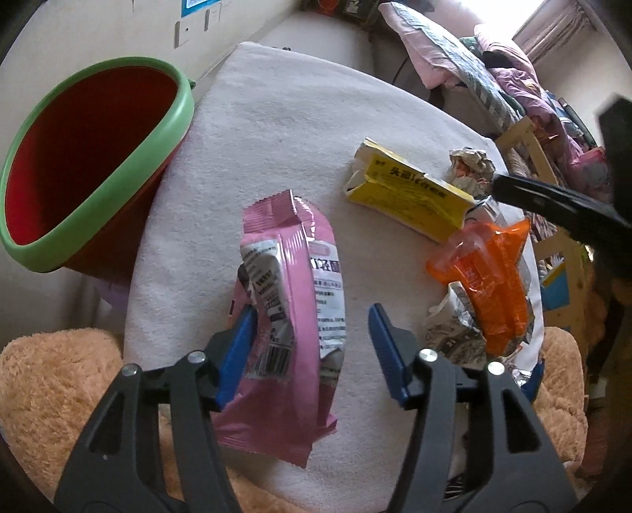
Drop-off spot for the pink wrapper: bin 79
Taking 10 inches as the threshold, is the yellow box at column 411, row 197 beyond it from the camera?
No
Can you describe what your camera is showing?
A white cloth-covered surface holds a pink wrapper, a yellow package and a pile of orange and silver wrappers, with a green-rimmed bin to the left and your gripper's blue-tipped fingers in front.
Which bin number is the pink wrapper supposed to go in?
The pink wrapper should go in bin 79.
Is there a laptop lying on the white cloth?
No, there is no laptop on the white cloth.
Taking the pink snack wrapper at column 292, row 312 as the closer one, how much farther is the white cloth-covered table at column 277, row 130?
Approx. 4.0 inches
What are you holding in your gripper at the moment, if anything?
Nothing visibly gripped.
